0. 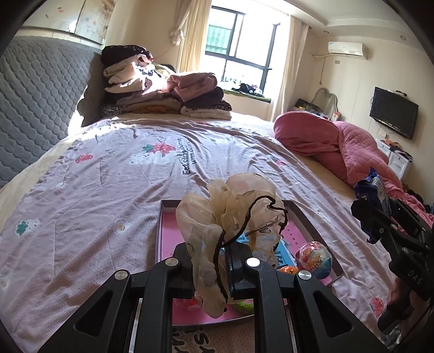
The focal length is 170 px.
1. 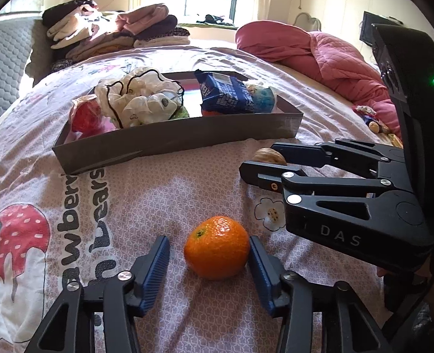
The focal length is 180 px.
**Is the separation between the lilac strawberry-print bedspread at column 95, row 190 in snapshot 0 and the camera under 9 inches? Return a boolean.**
false

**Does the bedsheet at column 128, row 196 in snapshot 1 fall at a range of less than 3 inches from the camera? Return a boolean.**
false

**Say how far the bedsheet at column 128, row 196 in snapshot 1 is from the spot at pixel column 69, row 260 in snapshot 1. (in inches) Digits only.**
2.8

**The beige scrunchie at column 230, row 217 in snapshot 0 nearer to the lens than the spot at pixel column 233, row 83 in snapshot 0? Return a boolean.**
true

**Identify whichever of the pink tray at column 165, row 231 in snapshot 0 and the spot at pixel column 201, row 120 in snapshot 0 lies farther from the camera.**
spot at pixel column 201, row 120 in snapshot 0

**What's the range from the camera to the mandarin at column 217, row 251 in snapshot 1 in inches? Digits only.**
3.7

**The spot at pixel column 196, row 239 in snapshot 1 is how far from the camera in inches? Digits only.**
3.8

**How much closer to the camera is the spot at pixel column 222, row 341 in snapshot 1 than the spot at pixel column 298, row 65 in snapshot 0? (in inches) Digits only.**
82.4

